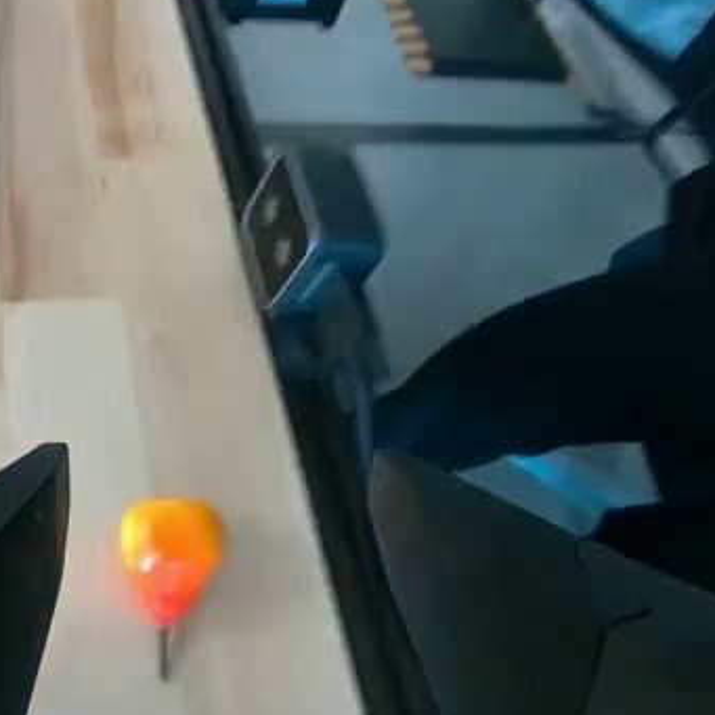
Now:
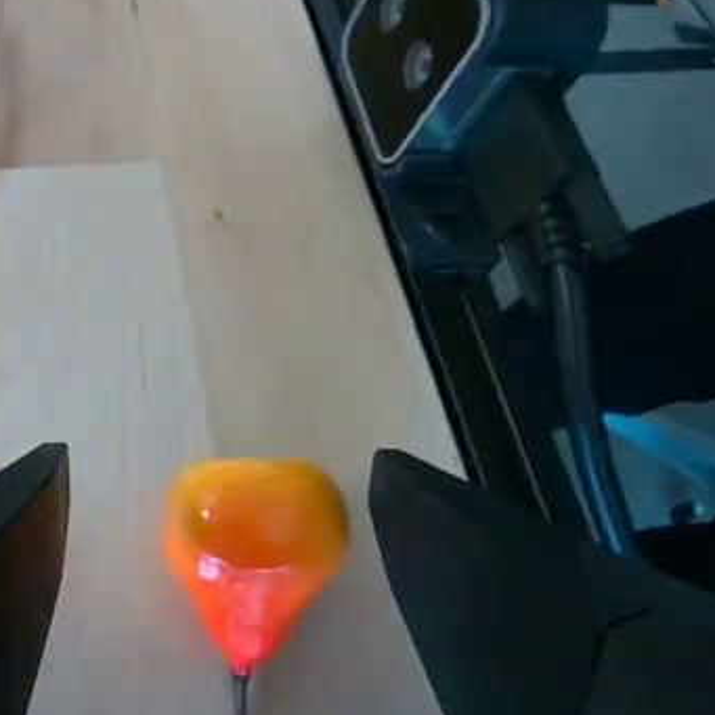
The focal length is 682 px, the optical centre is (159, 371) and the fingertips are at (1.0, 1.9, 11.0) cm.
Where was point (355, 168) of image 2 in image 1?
[252, 304]
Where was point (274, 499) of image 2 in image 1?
[183, 523]
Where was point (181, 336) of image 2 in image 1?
[132, 418]
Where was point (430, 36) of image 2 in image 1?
[290, 235]
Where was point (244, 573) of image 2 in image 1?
[166, 565]
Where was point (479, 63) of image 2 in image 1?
[311, 264]
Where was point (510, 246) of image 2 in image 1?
[336, 370]
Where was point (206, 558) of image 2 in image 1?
[144, 559]
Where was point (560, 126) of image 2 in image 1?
[360, 302]
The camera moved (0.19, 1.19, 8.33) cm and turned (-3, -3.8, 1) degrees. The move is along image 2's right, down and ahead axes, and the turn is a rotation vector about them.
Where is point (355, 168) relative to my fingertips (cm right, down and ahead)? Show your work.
Match in image 1: (252, 304)
Lens distortion: small
Without the rotation = (252, 304) rotated by (3, 3.8, -1) degrees = (298, 265)
Shift in y = 265 − 168 = 97 px
Pixels from centre = 265 − 371 = -106 px
Depth = (focal length × move down − pixels from centre × move ahead) / shift = (682 × 1.19 − (-106) × 8.33) / 97 = (811.58 − (-882.98)) / 97 = 1694.56 / 97 = 17.5 cm
Right of the camera = (x − centre x) × depth / focal length = (355 − 159) × 17.5 / 682 = 5.0 cm
Down from the camera = (y − centre y) × depth / focal length = (168 − 371) × 17.5 / 682 = -5.2 cm
Offset = (right, down, depth) − fingertips = (5.0, -5.2, 17.5) − (1.0, 1.9, 11.0) = (4.0, -7.1, 6.5) cm
Between the fingers? no
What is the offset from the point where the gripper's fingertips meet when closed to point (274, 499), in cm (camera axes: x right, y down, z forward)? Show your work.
Match in image 1: (183, 523)
Lens distortion: small
Without the rotation = (183, 523) rotated by (3, 3.8, -1) degrees = (230, 486)
Shift in x = 230 − 274 = -44 px
Pixels from centre = 230 − 159 = 71 px
Depth = (focal length × move right − pixels from centre × move ahead) / shift = (682 × 0.19 − 71 × 8.33) / (-44) = (129.58 − 591.43) / (-44) = -461.85 / (-44) = 10.5 cm
Right of the camera = (x − centre x) × depth / focal length = (274 − 159) × 10.5 / 682 = 1.8 cm
Down from the camera = (y − centre y) × depth / focal length = (499 − 371) × 10.5 / 682 = 2.0 cm
Offset = (right, down, depth) − fingertips = (1.8, 2.0, 10.5) − (1.0, 1.9, 11.0) = (0.8, 0.1, -0.5) cm
Between the fingers? yes
